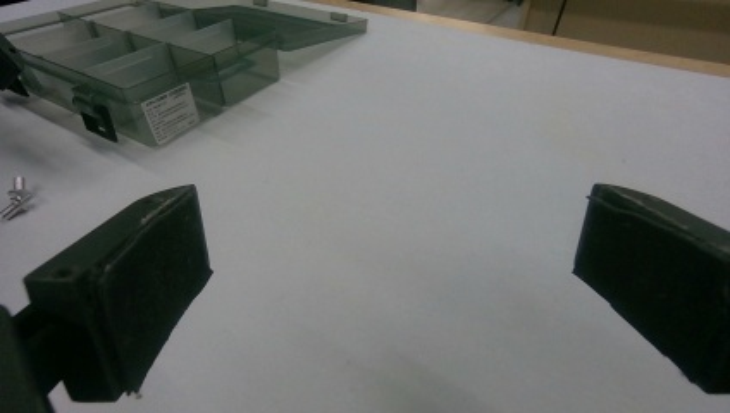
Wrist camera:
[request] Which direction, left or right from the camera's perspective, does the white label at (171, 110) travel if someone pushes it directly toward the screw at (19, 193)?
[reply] left
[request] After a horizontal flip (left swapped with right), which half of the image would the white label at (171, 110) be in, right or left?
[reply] right
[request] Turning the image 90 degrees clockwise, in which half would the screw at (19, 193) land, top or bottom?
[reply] top
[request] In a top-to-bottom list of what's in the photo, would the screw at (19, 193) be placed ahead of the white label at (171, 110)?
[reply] no
